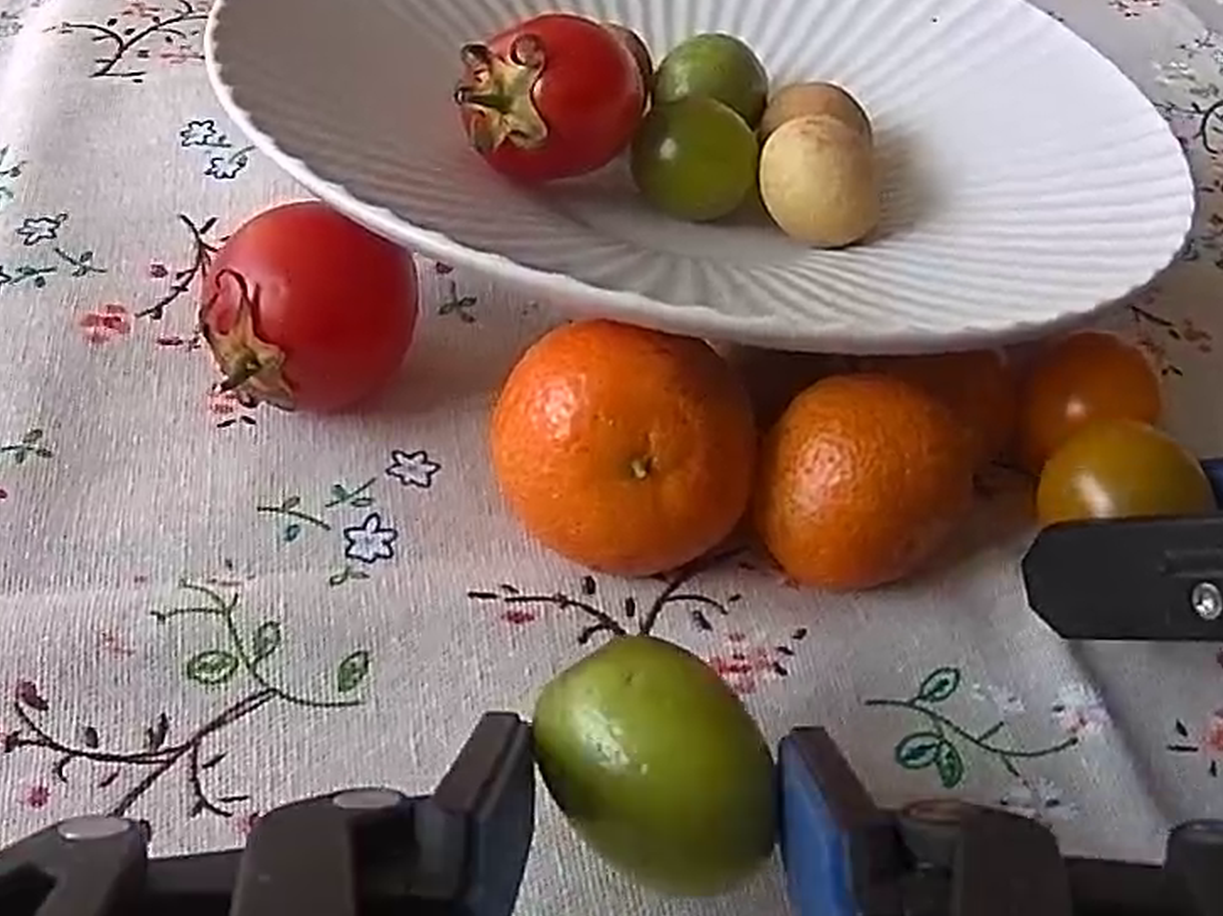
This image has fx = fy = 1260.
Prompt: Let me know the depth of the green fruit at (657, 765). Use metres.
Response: 0.143 m

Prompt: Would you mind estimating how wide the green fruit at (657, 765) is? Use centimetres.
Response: 2.5 cm

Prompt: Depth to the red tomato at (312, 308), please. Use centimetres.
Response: 20.5 cm

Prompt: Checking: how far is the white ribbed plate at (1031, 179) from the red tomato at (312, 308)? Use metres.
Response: 0.159 m

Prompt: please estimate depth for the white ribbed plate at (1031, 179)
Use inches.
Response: 10.5 in

